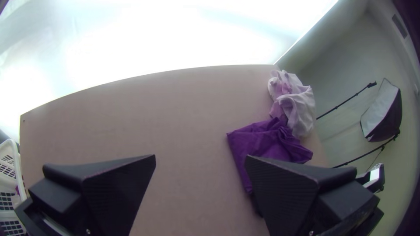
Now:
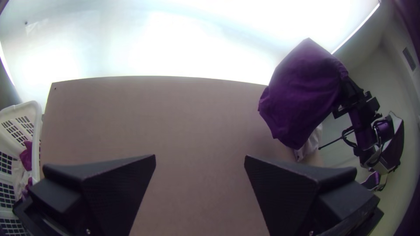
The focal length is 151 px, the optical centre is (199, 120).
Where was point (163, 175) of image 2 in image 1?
hidden
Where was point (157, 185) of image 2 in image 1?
hidden
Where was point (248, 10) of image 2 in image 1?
out of view
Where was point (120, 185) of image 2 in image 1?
on the gripper
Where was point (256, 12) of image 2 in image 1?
out of view
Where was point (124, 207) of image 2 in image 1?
on the gripper
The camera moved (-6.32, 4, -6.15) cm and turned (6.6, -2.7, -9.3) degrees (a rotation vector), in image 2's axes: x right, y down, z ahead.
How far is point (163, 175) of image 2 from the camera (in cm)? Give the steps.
In image 1: hidden, so can't triangulate
Estimated depth: about 33.2 cm
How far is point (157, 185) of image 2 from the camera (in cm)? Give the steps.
In image 1: hidden, so can't triangulate
Estimated depth: about 31.4 cm
